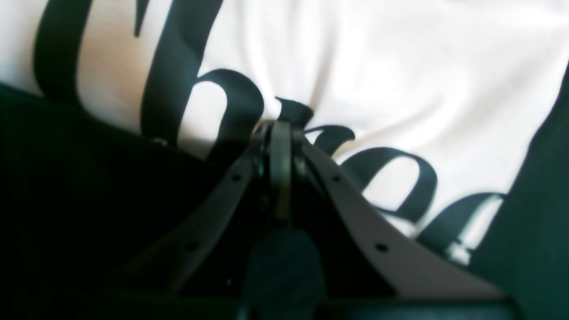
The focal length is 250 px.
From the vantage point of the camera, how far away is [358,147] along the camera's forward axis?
11.8 centimetres

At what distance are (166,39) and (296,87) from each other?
0.211ft

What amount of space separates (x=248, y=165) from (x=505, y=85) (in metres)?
0.137

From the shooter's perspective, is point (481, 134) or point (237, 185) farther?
point (481, 134)

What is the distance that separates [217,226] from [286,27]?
9.5 cm

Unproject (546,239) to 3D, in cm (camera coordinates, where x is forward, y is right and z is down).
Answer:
(14.0, 15.3, 4.7)

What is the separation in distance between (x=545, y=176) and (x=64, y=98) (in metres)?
0.252

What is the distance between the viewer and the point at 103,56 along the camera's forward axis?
0.112 m

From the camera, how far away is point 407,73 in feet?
0.395

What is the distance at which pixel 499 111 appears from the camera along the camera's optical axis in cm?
12.4

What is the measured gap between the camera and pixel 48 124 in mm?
115

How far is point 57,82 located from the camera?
0.373 feet

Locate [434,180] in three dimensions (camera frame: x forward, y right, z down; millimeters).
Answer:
(123, 75, 11)

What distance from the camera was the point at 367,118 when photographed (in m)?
0.115

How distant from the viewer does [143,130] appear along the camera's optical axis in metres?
0.119

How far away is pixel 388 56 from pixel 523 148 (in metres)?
0.090

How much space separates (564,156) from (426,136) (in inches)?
3.35

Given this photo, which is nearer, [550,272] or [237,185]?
[237,185]

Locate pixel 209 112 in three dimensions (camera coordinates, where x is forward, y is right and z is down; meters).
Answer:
(0.112, -0.034, -0.022)

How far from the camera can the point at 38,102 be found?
0.372ft
